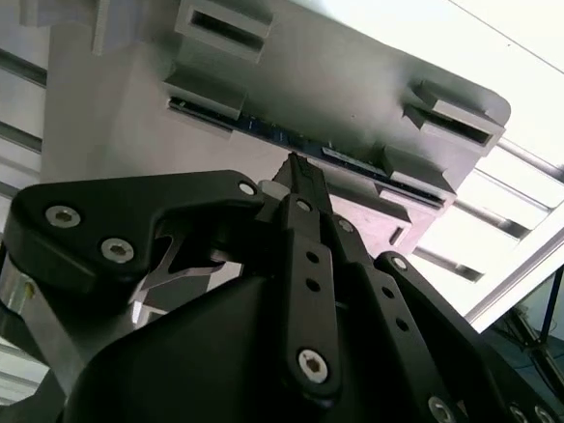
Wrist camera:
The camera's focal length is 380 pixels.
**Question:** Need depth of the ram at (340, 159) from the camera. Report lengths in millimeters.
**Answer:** 180 millimeters

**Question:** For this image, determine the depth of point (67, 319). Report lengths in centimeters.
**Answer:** 7.0 centimeters

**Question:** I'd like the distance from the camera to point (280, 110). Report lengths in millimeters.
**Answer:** 186 millimeters

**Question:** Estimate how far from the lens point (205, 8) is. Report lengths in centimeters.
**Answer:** 14.1 centimeters

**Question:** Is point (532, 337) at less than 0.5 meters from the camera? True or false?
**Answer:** false

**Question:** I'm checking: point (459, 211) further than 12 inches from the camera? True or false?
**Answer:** false

